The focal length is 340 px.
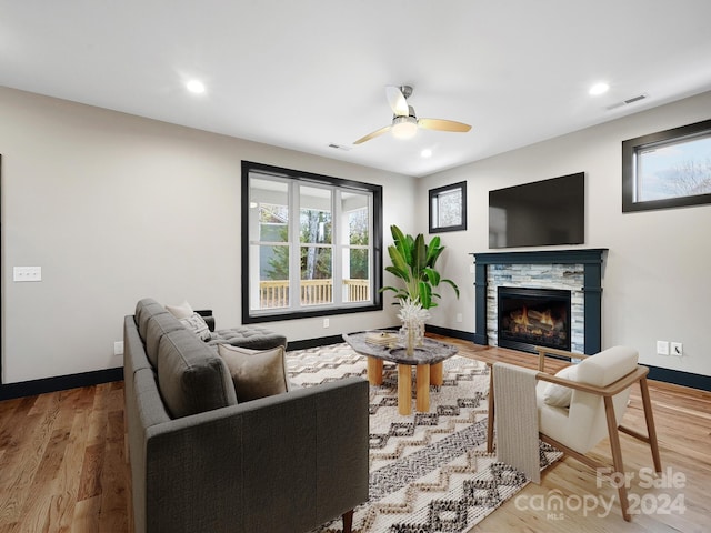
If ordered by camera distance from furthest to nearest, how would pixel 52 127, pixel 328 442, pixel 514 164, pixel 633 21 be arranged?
1. pixel 514 164
2. pixel 52 127
3. pixel 633 21
4. pixel 328 442

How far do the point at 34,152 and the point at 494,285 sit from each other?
5311 mm

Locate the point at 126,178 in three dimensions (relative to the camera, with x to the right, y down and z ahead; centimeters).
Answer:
(-234, -90, 350)

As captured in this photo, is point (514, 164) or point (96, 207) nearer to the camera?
point (96, 207)

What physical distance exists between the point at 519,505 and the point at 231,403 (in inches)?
58.2

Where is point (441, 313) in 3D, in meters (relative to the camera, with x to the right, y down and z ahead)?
(1.42, 0.78, 5.64)

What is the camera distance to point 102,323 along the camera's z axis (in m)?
3.37

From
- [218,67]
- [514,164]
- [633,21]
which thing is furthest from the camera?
[514,164]

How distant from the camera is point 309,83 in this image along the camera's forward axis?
293 centimetres

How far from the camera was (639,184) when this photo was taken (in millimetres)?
3537

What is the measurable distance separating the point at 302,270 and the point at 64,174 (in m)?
2.74

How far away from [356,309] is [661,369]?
355 centimetres

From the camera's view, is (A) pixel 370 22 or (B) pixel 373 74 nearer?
(A) pixel 370 22

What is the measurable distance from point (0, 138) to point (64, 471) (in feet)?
9.45

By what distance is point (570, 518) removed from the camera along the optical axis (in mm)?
1575

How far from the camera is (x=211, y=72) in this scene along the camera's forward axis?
2750 mm

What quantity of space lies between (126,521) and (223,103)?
10.6 ft

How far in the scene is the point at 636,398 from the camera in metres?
2.95

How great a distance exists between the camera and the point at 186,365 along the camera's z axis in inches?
43.1

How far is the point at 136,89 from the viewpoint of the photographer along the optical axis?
9.86ft

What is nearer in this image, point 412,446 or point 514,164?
point 412,446

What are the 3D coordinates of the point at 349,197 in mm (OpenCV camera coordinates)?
(-99, -1122, 5543)

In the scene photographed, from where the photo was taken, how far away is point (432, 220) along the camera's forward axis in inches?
228
